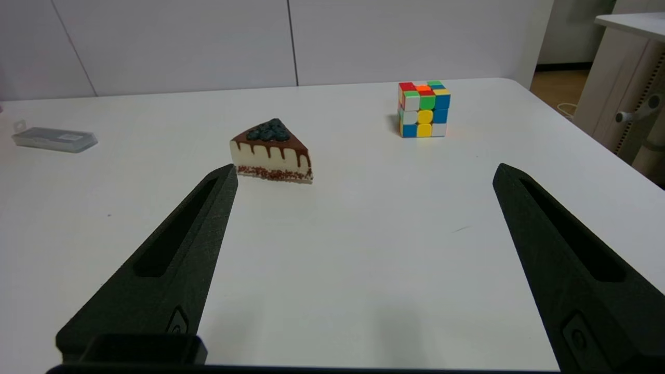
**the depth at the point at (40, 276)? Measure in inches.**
Around 11.1 in.

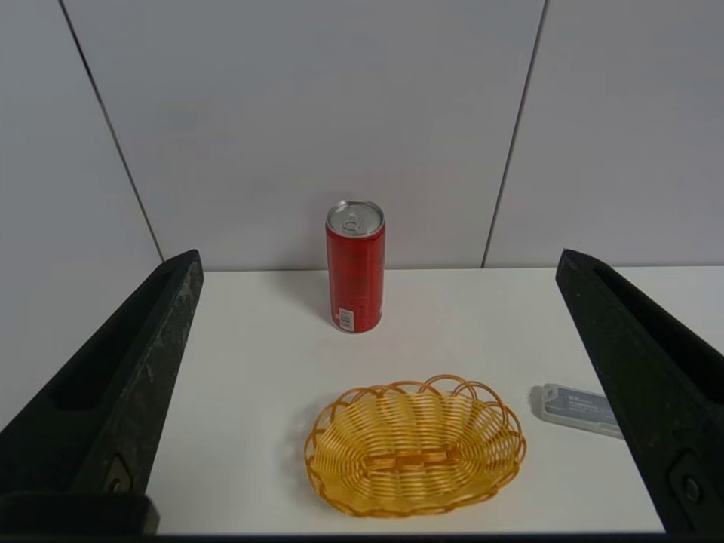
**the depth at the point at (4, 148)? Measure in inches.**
Around 13.6 in.

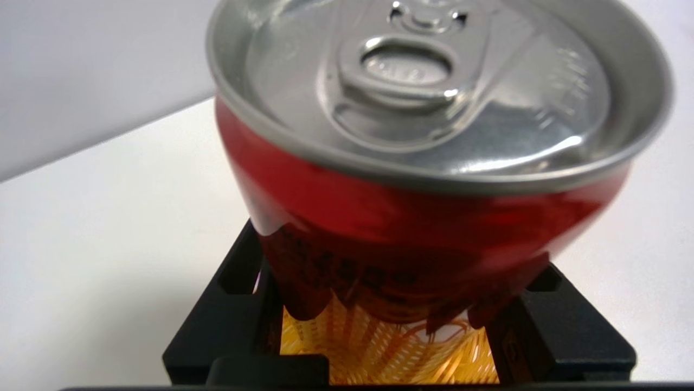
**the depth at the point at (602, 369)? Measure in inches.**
Around 2.9 in.

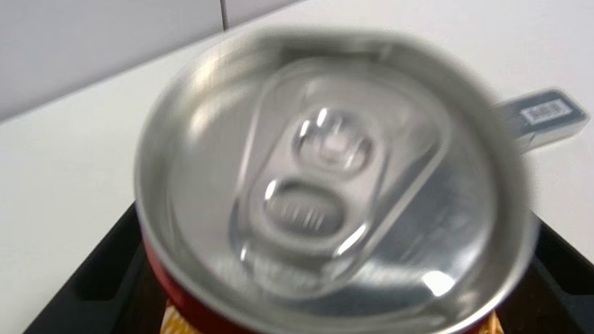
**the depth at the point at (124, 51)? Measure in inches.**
Around 12.1 in.

